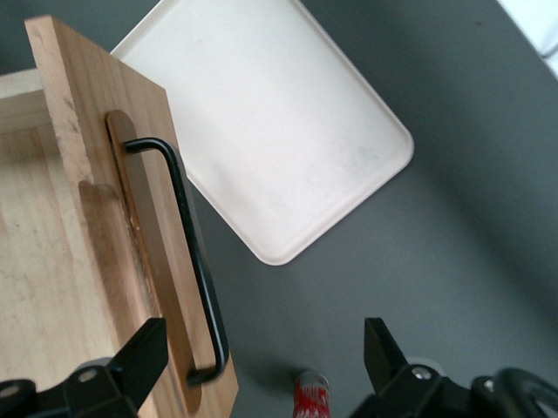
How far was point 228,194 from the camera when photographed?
488mm

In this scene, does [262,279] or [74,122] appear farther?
[262,279]

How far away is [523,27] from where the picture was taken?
1.418 ft

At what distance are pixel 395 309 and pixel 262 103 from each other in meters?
0.35

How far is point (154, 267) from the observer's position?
18.7 cm

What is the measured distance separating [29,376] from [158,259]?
7.54 inches

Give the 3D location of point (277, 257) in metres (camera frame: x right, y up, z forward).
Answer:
(-0.008, -0.070, 0.495)

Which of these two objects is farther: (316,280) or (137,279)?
(316,280)

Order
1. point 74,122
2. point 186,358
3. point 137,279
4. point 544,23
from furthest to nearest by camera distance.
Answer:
point 544,23 > point 186,358 > point 137,279 > point 74,122

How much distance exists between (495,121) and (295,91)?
0.900ft

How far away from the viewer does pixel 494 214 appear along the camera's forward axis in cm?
46.5

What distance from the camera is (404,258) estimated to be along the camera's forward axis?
48.2 cm

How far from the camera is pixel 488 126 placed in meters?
0.45

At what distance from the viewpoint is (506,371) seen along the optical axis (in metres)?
0.09

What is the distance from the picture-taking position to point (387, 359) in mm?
105

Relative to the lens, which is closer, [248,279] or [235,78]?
[235,78]

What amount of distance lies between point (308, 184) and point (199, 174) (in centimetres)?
15.8

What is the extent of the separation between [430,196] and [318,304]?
223mm

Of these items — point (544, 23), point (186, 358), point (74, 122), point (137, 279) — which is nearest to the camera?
point (74, 122)

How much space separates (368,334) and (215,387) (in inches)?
6.45

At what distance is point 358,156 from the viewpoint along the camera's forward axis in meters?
0.47

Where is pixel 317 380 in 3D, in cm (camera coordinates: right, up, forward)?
(5.1, -25.4, 49.4)

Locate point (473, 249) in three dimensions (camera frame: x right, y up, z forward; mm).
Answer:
(270, -57, 473)
